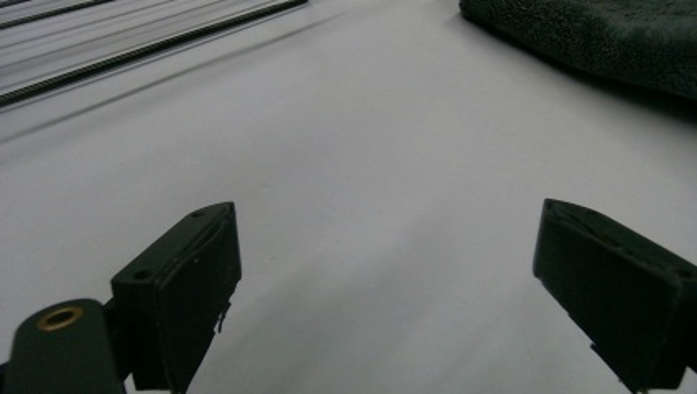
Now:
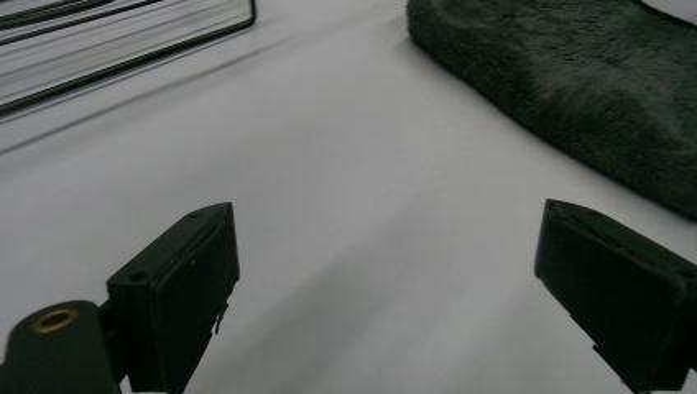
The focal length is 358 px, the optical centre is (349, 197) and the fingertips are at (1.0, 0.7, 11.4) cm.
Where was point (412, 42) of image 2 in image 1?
[463, 17]
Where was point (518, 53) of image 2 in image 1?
[583, 5]
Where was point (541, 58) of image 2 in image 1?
[608, 9]
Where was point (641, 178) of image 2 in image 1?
out of view
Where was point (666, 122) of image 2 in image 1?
out of view
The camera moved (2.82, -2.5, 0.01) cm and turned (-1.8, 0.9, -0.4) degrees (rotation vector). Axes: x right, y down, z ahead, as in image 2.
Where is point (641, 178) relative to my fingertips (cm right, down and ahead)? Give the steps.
In image 1: out of view, so can't triangulate
Depth by eye ≈ 17.6 cm
Right of the camera ≈ 14.6 cm
Down from the camera ≈ -1.0 cm
Offset = (right, down, depth) − fingertips = (14.6, -1.0, 17.6) − (1.0, 0.7, 11.4) = (13.6, -1.7, 6.2) cm
Between the fingers? no
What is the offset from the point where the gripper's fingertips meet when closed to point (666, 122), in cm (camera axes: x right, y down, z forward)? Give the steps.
In image 1: out of view, so can't triangulate
Depth by eye ≈ 17.7 cm
Right of the camera ≈ 15.9 cm
Down from the camera ≈ -3.8 cm
Offset = (right, down, depth) − fingertips = (15.9, -3.8, 17.7) − (1.0, 0.7, 11.4) = (14.9, -4.5, 6.3) cm
Between the fingers? no
